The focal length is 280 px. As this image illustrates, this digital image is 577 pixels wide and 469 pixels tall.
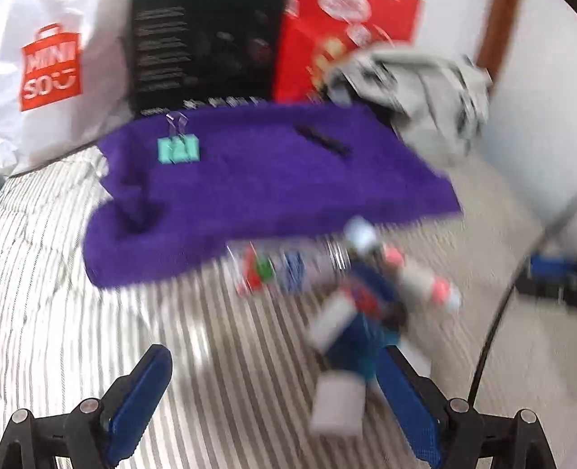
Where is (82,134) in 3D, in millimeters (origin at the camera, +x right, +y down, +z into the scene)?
(-261, -141, 270)

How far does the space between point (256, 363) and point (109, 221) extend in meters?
0.138

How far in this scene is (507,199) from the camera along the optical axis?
39.7cm

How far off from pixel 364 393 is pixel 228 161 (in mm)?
252

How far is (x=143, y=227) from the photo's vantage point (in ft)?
0.606

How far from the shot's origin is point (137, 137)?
26.7 centimetres

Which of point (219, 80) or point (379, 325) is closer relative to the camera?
point (379, 325)

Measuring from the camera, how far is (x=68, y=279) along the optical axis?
0.562 ft

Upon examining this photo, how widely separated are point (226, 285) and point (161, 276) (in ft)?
0.153

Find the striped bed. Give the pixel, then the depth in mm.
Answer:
(53, 320), 145 mm

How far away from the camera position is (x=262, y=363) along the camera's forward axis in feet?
0.514

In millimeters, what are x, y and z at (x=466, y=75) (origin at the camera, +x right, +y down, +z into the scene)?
(285, -267, 322)

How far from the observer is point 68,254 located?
7.34 inches

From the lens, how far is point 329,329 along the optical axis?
0.156 meters

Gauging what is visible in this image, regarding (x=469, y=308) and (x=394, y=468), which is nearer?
(x=394, y=468)

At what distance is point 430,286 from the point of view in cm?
19.3

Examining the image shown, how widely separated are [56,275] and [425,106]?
497mm
